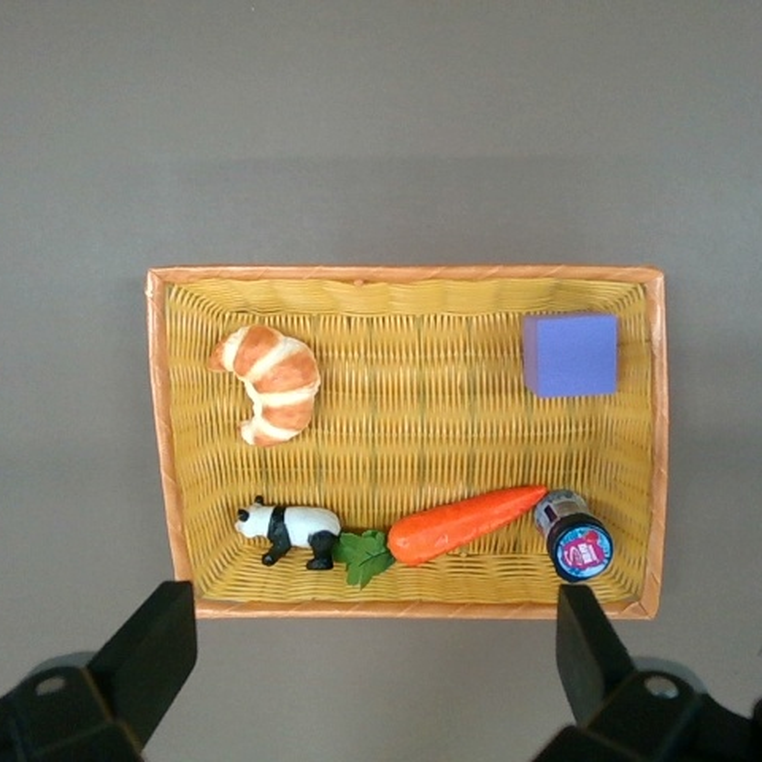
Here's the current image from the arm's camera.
<question>hmm, the croissant... left of my hand or right?</question>
<answer>left</answer>
<question>Move the jaws to point at the blue cube: how far each way, in m? No need to be exact.</question>
<answer>0.13 m to the right and 0.06 m up</answer>
<question>What depth would a depth sensor at the camera report for the croissant, in m? No need to be exact.</question>
<answer>0.48 m</answer>
